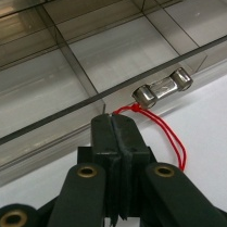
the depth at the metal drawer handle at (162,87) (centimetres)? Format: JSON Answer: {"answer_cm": 13.8}
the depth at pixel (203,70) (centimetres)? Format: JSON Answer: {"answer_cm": 16.9}
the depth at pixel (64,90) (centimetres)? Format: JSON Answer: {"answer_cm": 15.2}
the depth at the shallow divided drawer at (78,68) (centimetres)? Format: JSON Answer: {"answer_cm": 14.6}
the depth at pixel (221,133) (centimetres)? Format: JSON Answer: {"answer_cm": 14.7}
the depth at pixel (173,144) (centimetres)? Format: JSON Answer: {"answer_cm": 14.0}
